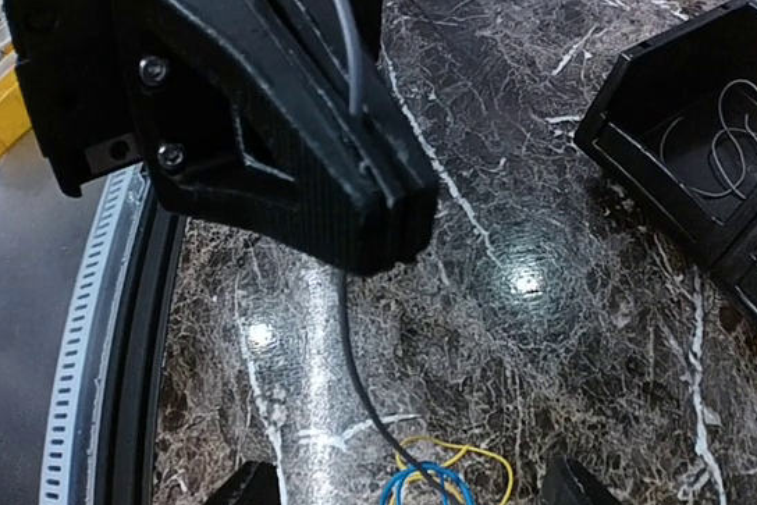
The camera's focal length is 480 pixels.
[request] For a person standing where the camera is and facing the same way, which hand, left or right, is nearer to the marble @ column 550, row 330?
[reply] Right
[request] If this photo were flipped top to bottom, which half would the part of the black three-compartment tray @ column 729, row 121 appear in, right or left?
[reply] Right
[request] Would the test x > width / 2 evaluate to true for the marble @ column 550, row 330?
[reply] Yes
